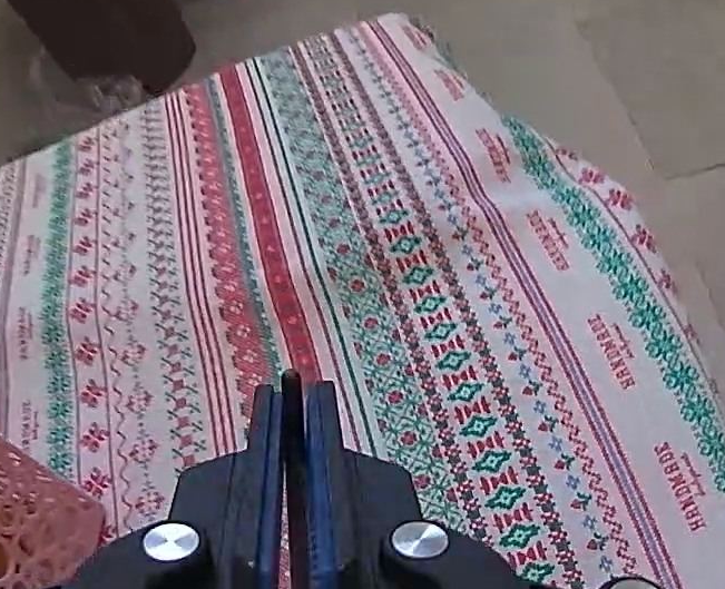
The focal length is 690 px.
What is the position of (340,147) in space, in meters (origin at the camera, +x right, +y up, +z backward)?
(-0.013, 0.091, -0.418)

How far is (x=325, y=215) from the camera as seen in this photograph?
0.385m

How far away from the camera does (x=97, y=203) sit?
45.9cm

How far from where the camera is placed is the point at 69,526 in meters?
0.294

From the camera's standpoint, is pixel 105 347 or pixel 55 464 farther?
pixel 105 347

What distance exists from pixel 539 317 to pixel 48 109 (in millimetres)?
895

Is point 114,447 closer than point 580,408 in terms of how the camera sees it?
No

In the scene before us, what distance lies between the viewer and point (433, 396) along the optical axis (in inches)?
12.36

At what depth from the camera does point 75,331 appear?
0.393m

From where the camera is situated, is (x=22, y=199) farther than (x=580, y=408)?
Yes

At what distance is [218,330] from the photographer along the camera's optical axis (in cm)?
36.6

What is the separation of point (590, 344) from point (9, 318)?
36.0 cm

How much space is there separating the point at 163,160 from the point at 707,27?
2.327 feet

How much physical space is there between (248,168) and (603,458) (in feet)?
0.918

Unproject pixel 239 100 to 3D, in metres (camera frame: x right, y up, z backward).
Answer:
(-0.088, 0.140, -0.478)

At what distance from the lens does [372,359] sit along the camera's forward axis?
0.336 metres

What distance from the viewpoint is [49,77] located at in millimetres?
945

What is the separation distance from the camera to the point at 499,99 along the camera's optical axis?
2.612 ft

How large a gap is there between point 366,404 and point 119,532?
14.1cm

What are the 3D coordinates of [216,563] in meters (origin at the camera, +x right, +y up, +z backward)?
(-0.018, -0.034, -0.080)

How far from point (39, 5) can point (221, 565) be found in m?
0.989

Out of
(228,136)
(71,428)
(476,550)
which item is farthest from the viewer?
(228,136)

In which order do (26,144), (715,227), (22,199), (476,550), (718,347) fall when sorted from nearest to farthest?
1. (476,550)
2. (22,199)
3. (718,347)
4. (715,227)
5. (26,144)
